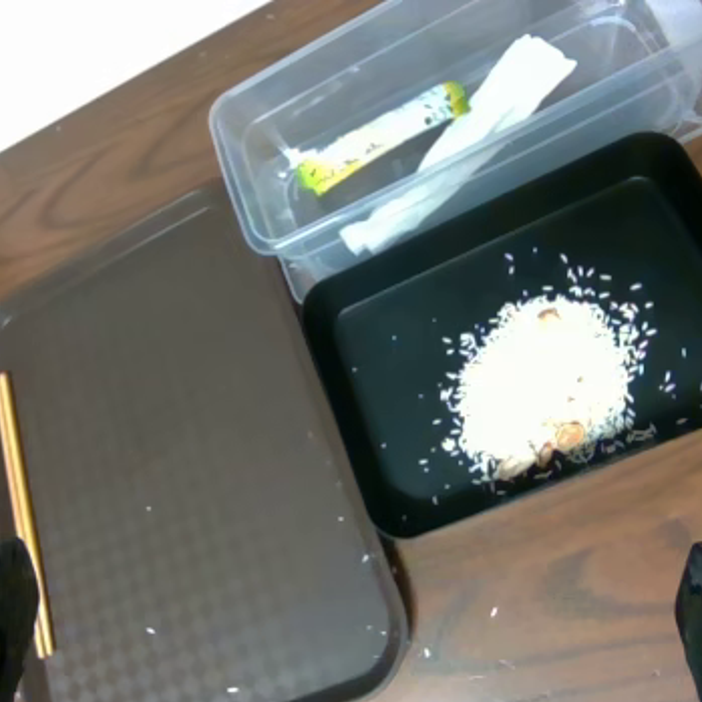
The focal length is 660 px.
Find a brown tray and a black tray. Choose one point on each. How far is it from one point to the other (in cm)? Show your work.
Brown tray: pixel (230, 622), depth: about 45.9 cm
Black tray: pixel (620, 212), depth: about 44.5 cm
Offset across the image: about 39.3 cm
Depth offset = 45.9 - 44.5 = 1.4 cm
Straight-line distance = sqrt(offset across the image^2 + depth offset^2) = sqrt(39.3^2 + 1.4^2) = 39.3 cm
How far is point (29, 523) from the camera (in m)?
0.532
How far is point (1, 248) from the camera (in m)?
0.623
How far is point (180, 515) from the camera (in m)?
0.492
